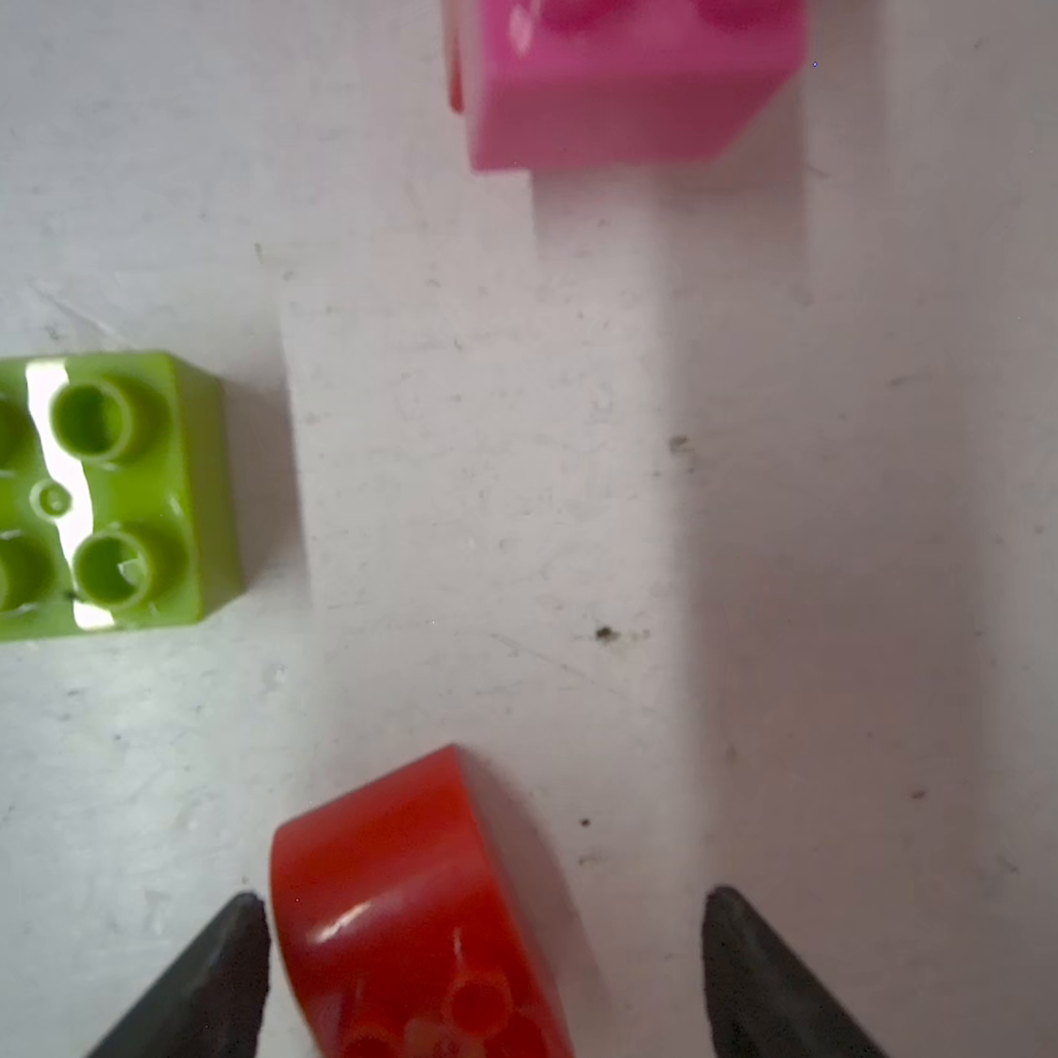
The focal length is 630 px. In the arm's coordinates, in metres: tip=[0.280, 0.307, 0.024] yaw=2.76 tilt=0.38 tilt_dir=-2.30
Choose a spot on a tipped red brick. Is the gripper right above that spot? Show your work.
Tipped red brick: pixel (420, 912)
Going straight down, the gripper lands at: (498, 926)
Error right in the picture ≈ -0.012 m
Error up in the picture ≈ 0.007 m
Picture right, in the arm's axes = (cos(yaw), sin(yaw)) = (cos(2.76), sin(2.76)) = (-0.928, 0.372)
Picture up, in the arm's axes = (-sin(yaw), cos(yaw)) = (-0.372, -0.928)
Move = error right × picture right + error up × picture up = -0.012 × (-0.928, 0.372) + 0.007 × (-0.372, -0.928) = (0.009, -0.011) m
New position = tip + move = (0.280, 0.307) + (0.009, -0.011) = (0.289, 0.296) m
Length of the move = √(0.009² + (-0.011)²) = 0.014 m
Lined up (within 0.02 m)? 0.014 < 0.02, so yes
